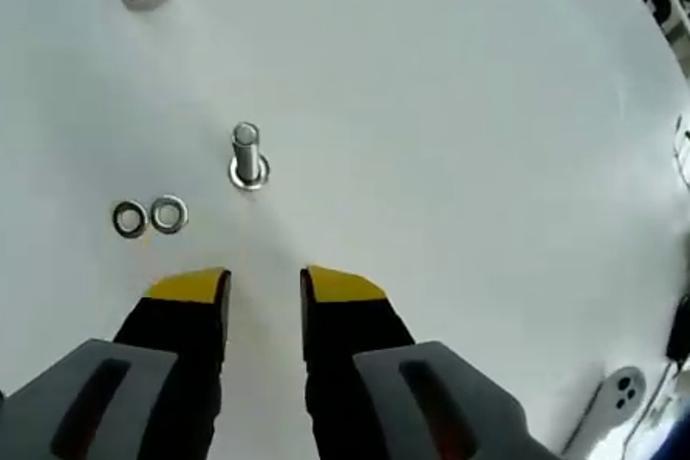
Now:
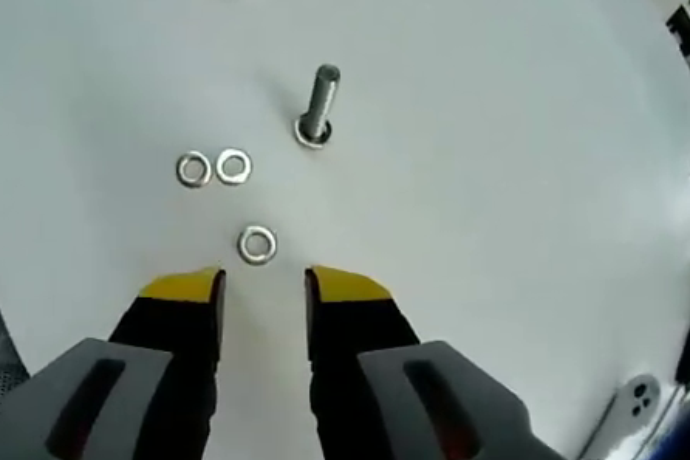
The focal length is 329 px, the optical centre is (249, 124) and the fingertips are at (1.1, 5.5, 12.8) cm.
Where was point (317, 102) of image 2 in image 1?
[244, 159]
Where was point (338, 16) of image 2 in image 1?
[280, 28]
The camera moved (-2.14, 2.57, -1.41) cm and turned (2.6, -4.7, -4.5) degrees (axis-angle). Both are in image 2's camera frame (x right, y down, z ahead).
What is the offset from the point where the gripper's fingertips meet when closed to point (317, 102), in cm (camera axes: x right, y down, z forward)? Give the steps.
Same point in image 1: (244, 159)
Lens distortion: small
Corrected for the turn = (244, 159) rotated by (-2.6, 4.7, 4.5) degrees = (268, 175)
Shift in y = 175 - 102 = 73 px
Pixels from centre = 175 - 124 = 51 px
Depth = (focal length * move down - pixels from centre * move ahead) / shift = (329 * 2.57 - 51 * (-1.41)) / 73 = (845.53 - (-71.91)) / 73 = 917.44 / 73 = 12.6 cm
Right of the camera = (x - centre x) * depth / focal length = (317 - 249) * 12.6 / 329 = 2.6 cm
Down from the camera = (y - centre y) * depth / focal length = (102 - 124) * 12.6 / 329 = -0.8 cm
Offset = (right, down, depth) - fingertips = (2.6, -0.8, 12.6) - (1.1, 5.5, 12.8) = (1.5, -6.3, -0.2) cm
Is that point where the fingertips would close? no
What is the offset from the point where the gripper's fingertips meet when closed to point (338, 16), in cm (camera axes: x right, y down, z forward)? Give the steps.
Same point in image 1: (280, 28)
Lens distortion: too large to triangulate
Depth by eye ≈ 20.5 cm
Right of the camera ≈ 5.9 cm
Down from the camera ≈ -7.2 cm
Offset = (right, down, depth) - fingertips = (5.9, -7.2, 20.5) - (1.1, 5.5, 12.8) = (4.8, -12.7, 7.7) cm
Is that point where the fingertips would close? no
